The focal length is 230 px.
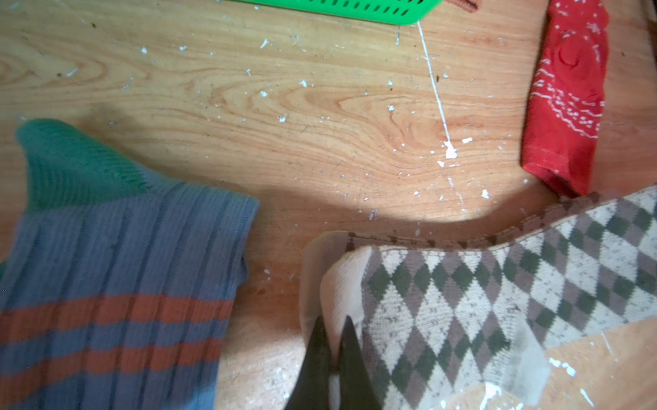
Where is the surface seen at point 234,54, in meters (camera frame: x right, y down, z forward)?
(-0.058, -0.080, 0.137)

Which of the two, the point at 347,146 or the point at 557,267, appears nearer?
the point at 347,146

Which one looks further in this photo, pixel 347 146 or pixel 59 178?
pixel 347 146

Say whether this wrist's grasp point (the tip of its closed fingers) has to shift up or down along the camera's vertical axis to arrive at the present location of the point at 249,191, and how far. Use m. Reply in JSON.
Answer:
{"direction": "up", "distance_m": 0.054}

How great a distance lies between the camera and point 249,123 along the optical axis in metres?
0.13

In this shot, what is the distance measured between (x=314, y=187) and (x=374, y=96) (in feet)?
0.25

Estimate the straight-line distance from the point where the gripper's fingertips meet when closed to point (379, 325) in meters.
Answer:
0.05

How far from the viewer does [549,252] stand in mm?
182

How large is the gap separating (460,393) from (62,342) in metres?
0.20

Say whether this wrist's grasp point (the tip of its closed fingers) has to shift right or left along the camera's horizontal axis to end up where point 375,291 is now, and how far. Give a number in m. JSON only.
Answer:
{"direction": "right", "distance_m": 0.025}

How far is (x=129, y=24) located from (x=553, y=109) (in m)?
0.32

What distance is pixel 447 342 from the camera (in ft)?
0.48

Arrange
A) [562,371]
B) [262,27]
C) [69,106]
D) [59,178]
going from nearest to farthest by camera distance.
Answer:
1. [59,178]
2. [69,106]
3. [262,27]
4. [562,371]

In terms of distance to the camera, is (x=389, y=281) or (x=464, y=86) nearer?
(x=389, y=281)

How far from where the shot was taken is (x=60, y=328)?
0.08 m

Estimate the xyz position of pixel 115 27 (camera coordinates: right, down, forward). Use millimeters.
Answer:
(-114, -84, 120)

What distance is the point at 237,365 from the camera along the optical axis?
0.12 m

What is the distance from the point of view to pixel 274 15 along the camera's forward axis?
148 mm

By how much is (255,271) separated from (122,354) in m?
0.06

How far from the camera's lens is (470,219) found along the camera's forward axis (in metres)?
0.17

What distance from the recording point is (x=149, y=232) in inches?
3.82

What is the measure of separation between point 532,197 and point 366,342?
0.19 meters

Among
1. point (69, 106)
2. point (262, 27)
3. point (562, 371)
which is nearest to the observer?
point (69, 106)

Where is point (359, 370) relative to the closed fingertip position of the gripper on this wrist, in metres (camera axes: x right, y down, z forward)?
(0.008, -0.003, -0.028)

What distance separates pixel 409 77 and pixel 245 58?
0.385 feet

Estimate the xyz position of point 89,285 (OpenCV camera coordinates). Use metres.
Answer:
(-0.093, 0.031, 0.087)

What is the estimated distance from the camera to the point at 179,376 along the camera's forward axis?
0.10 m
